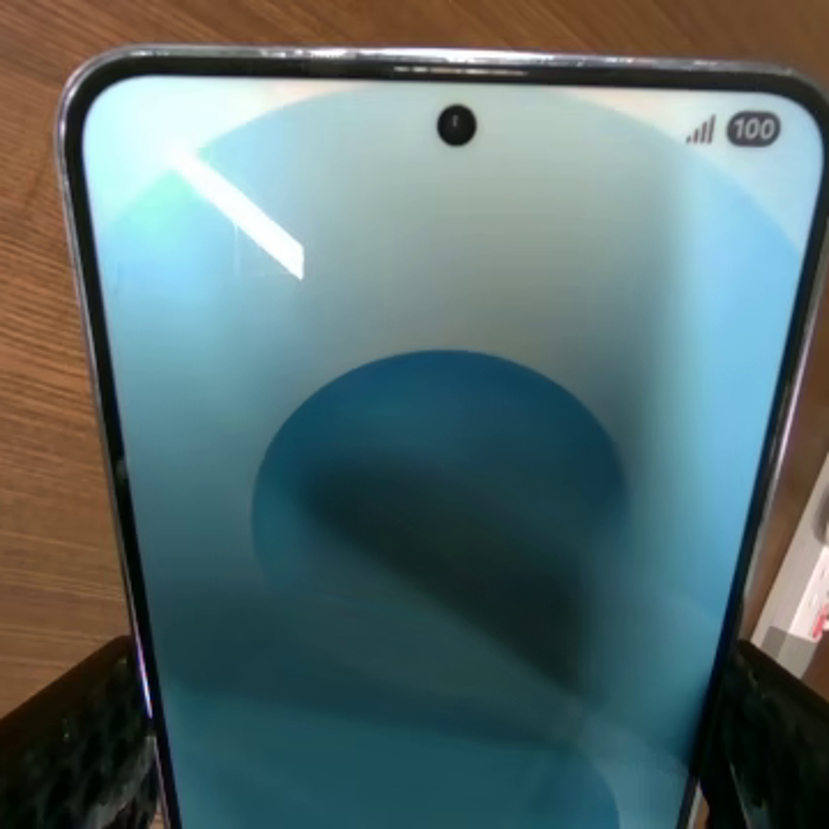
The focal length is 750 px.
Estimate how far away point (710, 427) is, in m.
0.08
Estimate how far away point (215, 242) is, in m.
0.07
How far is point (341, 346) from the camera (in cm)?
7.3
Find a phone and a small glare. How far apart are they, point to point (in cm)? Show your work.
Phone: pixel (447, 263), depth ≈ 7.0 cm
Small glare: pixel (217, 192), depth ≈ 6.8 cm
Offset across the image ≈ 2.2 cm
Depth offset = 7.0 - 6.8 = 0.2 cm
Total distance = √(offset across the image² + depth offset²) = √(2.2² + 0.2²) = 2.2 cm
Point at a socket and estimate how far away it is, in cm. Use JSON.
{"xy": [795, 618], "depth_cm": 53.4}
